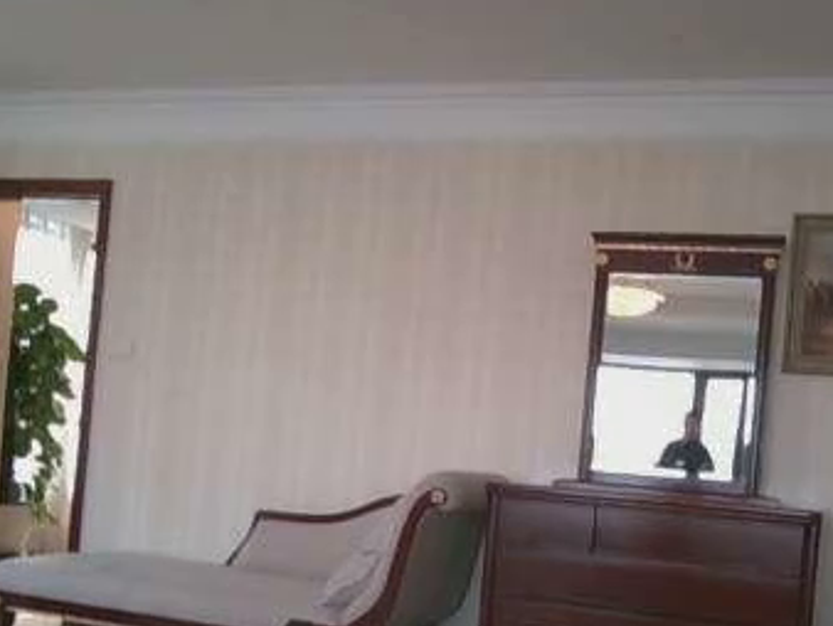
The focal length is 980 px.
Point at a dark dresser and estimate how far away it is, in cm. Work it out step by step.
Pixel: (612, 565)
Opposite edges: (486, 558), (813, 590)
Span in the image = sqrt((813 - 486)^2 + (590 - 558)^2) = 329 px
Actual span ≈ 110.6 cm
Depth = focal length * actual span / span in the image = 980 * 110.6 / 329 = 329.4 cm
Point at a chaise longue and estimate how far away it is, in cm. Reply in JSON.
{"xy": [383, 565], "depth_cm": 326.9}
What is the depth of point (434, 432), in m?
3.932
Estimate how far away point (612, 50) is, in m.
3.436
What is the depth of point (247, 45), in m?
3.659
